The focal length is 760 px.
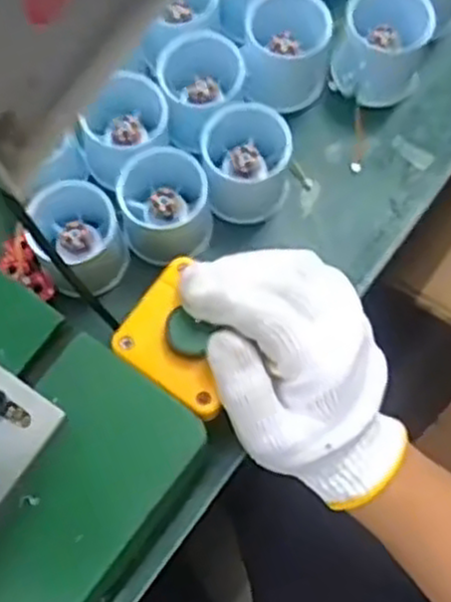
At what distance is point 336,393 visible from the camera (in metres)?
0.38

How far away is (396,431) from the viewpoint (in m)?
0.44

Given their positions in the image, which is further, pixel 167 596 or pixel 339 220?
pixel 167 596

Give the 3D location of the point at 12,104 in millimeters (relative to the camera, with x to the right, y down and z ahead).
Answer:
(-40, -37, 146)

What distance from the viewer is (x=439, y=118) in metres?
0.51

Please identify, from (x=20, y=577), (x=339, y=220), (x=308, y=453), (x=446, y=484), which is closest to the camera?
(x=20, y=577)

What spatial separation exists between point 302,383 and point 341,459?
65 millimetres

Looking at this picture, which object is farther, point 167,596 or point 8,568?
point 167,596

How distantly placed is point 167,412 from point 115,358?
0.04 m

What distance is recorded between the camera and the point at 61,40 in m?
0.15

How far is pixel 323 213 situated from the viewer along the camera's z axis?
492 millimetres

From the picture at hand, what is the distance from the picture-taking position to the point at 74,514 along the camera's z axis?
1.196 ft

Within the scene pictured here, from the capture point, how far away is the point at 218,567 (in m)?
0.69

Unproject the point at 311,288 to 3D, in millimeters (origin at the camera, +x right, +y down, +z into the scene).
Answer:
(44, -6, 397)

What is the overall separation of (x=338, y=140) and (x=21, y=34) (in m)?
0.39

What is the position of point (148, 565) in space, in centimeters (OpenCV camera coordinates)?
(-4.3, 15.0, 41.9)

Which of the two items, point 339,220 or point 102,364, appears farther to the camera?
point 339,220

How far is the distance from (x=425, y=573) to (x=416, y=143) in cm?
26.8

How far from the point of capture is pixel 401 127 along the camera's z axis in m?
0.51

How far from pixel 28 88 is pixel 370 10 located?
0.43 metres

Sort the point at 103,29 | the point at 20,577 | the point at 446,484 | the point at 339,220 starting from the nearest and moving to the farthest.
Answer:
the point at 103,29
the point at 20,577
the point at 446,484
the point at 339,220

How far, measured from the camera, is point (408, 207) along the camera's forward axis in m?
0.49

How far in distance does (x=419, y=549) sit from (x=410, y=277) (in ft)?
1.40
